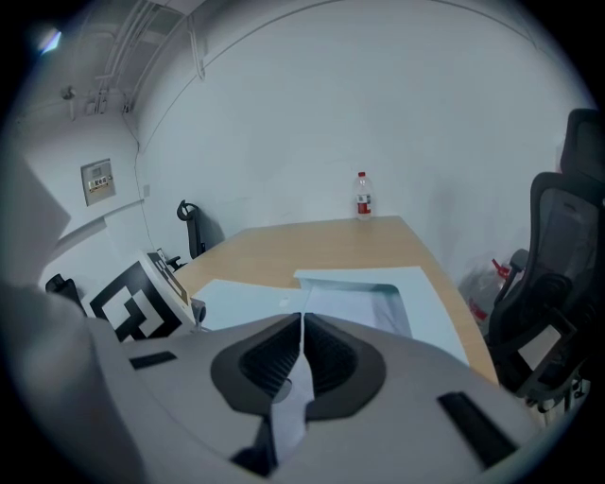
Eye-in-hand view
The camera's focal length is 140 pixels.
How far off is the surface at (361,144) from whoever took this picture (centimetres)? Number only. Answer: 55.9
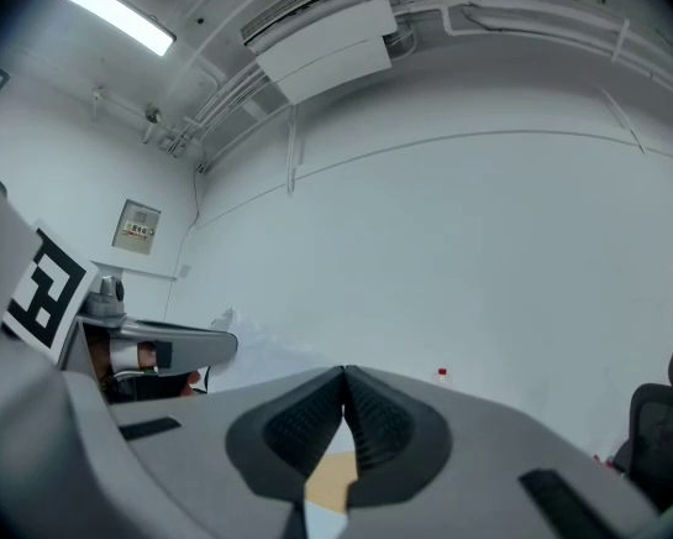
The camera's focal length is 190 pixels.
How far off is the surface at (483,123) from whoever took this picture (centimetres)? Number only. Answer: 70.8
